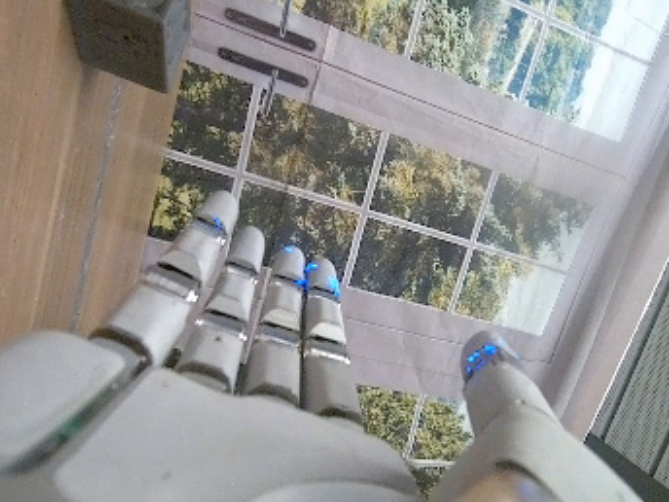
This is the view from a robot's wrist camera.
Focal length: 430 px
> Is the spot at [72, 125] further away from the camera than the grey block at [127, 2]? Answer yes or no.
yes
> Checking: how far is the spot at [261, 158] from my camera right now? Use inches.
approximately 25.8 inches
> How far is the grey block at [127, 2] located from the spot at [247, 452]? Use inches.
approximately 10.2 inches
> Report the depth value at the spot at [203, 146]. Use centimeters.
approximately 63.7 centimeters
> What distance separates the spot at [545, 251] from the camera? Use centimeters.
approximately 77.1 centimeters
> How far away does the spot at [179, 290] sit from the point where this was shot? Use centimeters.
approximately 10.9 centimeters
